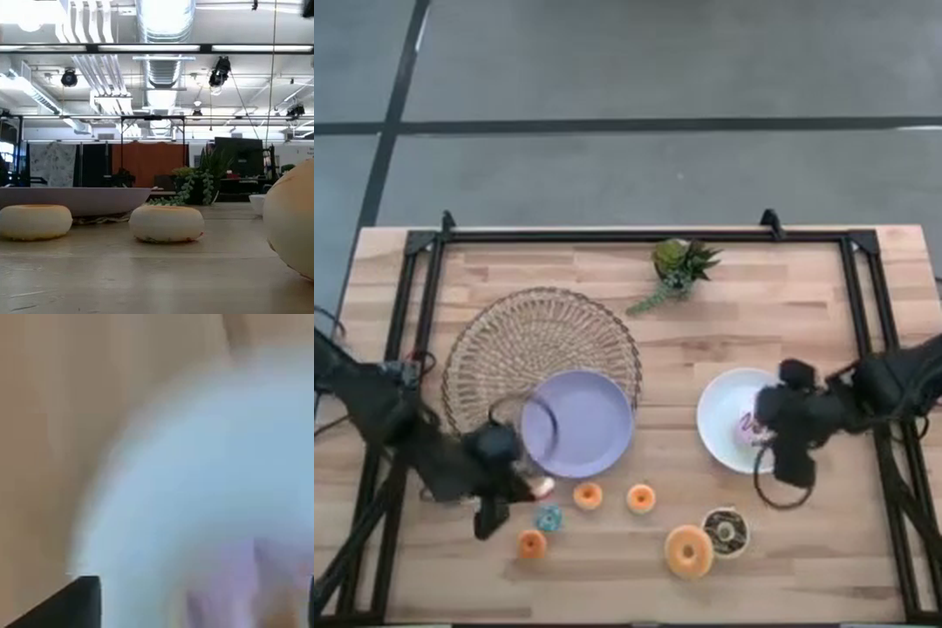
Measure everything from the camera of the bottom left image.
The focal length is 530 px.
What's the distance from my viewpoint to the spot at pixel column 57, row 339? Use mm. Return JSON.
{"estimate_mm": 256}

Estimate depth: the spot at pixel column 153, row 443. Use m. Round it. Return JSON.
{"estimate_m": 0.23}

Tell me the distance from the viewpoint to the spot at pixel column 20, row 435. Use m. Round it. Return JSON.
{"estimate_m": 0.25}

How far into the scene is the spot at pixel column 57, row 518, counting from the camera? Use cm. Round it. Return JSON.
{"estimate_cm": 24}

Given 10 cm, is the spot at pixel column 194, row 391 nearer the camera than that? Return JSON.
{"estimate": false}

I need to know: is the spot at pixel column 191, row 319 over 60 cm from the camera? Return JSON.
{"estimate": false}

